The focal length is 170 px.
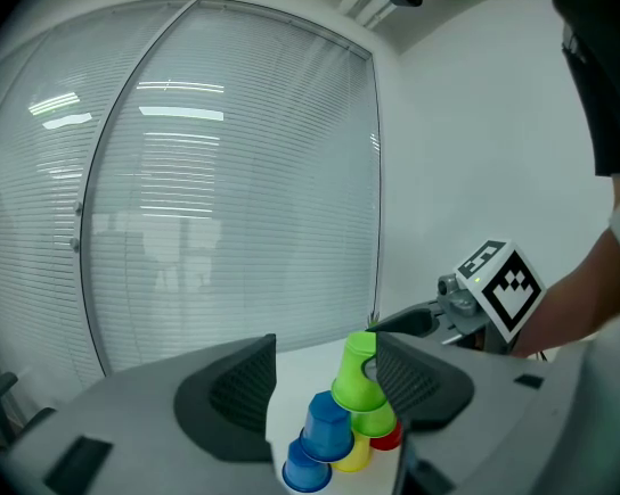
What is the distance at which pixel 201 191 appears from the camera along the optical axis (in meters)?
0.44

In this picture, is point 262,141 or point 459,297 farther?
point 262,141

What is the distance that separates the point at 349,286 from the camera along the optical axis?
0.66 m

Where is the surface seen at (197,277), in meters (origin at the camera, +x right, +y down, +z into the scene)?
(-0.318, 0.083, 0.441)

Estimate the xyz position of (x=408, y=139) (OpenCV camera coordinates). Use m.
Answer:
(0.426, -0.482, 0.613)

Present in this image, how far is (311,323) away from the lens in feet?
1.96

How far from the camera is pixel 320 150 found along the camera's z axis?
591 millimetres

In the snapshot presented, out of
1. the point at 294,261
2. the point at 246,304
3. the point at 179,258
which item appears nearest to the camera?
the point at 179,258

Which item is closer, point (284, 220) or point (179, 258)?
point (179, 258)

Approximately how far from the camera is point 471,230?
0.44m

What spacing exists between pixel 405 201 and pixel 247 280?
0.66 m

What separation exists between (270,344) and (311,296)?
0.52 m

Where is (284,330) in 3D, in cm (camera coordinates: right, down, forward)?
(-9.0, 28.4, 55.2)

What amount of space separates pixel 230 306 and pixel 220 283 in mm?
76

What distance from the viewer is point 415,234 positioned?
0.60 meters

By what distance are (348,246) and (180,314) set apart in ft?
1.99

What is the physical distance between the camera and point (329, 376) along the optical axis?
0.38 meters

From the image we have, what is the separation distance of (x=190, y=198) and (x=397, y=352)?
55.4 centimetres

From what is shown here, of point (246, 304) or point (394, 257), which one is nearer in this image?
point (246, 304)

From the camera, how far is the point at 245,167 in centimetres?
49.0

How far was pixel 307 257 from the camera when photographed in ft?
1.92

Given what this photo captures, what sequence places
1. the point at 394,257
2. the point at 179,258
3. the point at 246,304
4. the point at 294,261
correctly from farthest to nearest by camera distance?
the point at 394,257, the point at 294,261, the point at 246,304, the point at 179,258

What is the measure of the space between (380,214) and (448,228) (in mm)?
289
